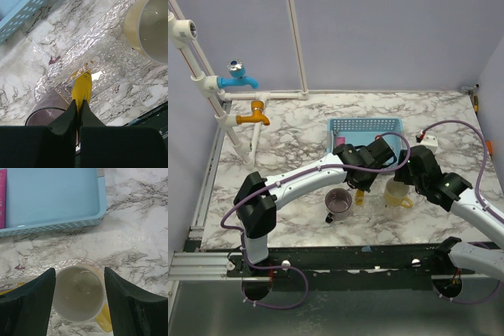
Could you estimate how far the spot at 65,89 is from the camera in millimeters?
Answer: About 184mm
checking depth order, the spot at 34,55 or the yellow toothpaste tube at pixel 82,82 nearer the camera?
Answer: The yellow toothpaste tube at pixel 82,82
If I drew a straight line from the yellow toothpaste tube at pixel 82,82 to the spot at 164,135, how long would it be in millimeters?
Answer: About 274mm
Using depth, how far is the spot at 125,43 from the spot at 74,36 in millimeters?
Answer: About 91mm
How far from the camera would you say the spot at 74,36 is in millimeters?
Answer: About 238mm
